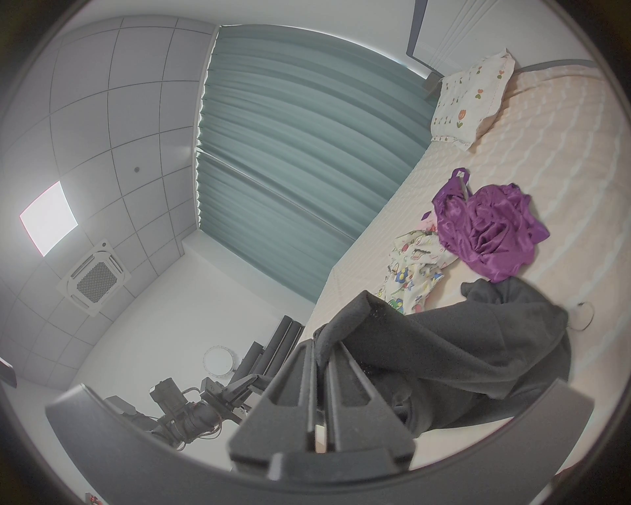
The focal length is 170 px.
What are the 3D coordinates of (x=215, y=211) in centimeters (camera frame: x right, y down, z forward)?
(-166.3, -69.3, 255.3)

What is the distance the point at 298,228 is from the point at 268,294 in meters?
1.365

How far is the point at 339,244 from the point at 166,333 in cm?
304.8

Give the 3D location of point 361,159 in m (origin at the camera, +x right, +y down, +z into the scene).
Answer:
(0.429, -0.865, 1.423)

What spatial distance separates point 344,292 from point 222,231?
2.617 m

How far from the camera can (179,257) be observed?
284.1 centimetres

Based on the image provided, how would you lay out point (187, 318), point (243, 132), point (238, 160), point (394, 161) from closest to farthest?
point (394, 161), point (243, 132), point (238, 160), point (187, 318)

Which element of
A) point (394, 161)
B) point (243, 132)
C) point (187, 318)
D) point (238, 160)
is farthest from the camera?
point (187, 318)

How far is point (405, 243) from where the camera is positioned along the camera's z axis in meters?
0.417

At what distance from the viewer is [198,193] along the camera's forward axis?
2.434 metres

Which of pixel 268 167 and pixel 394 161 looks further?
pixel 268 167

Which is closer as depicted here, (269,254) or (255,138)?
(255,138)

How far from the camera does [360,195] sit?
1639mm

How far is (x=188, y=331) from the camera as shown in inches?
87.79

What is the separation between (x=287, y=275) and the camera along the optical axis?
114.48 inches

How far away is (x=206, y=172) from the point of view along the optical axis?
209.5 centimetres

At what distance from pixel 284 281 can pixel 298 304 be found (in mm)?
489

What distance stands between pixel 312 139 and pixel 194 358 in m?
3.355

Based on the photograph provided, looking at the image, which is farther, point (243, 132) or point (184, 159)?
point (184, 159)

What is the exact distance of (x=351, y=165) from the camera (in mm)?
1490

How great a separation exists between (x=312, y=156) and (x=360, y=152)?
47.0 cm

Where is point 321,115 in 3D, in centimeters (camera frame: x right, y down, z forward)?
(5.8, -124.2, 127.9)

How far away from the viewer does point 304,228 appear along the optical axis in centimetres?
214.9
